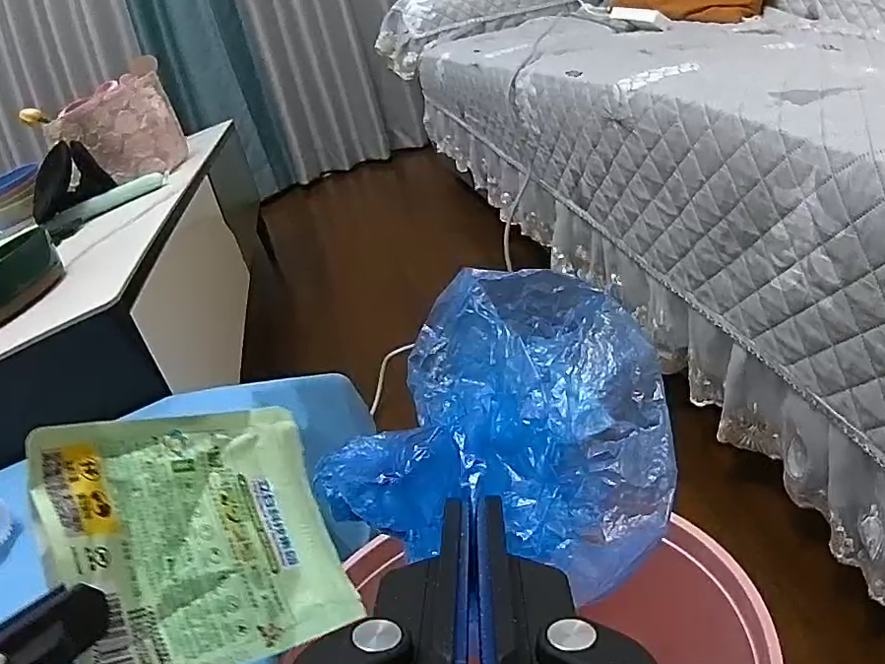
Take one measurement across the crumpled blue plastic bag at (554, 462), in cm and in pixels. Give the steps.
Real size ≈ 8.5 cm
Edges: (409, 359), (660, 538)
Size in the image = √((660 − 409)² + (538 − 359)²) = 308 px
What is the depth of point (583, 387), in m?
0.153
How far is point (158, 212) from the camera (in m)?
0.635
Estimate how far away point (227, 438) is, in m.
0.229
